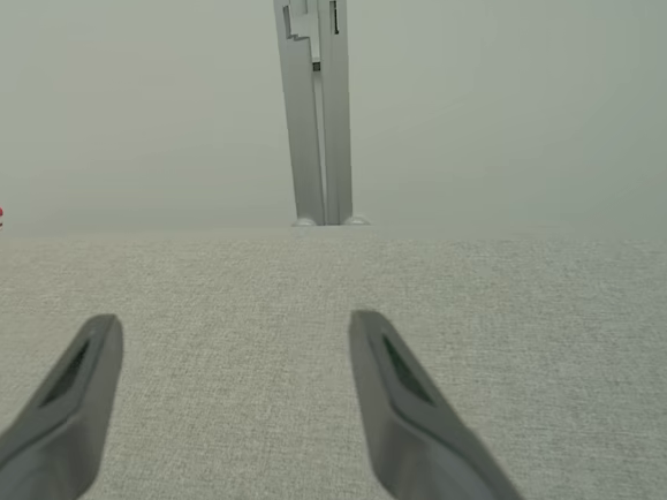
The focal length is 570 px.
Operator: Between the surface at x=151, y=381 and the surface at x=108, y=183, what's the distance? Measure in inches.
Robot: 22.6 inches
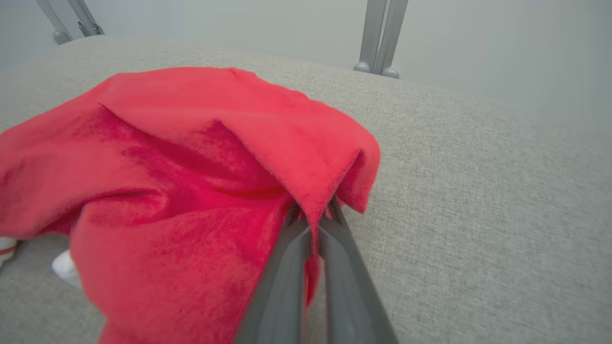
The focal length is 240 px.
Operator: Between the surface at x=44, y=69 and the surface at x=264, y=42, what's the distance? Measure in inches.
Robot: 17.6 inches
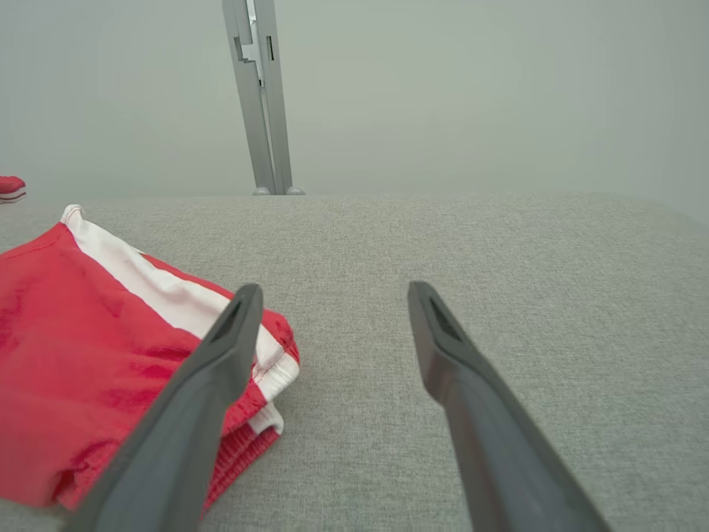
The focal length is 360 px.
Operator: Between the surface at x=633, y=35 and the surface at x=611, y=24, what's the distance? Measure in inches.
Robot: 1.6 inches
